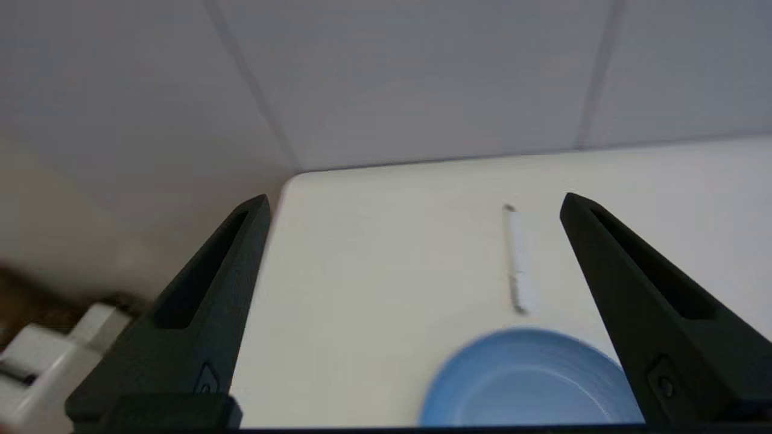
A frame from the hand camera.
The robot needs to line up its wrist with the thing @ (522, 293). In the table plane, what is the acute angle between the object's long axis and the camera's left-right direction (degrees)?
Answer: 86
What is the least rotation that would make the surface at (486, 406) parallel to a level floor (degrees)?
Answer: 4
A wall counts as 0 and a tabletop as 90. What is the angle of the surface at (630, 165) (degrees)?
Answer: 90
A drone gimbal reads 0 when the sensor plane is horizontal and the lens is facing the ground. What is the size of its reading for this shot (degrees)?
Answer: 39
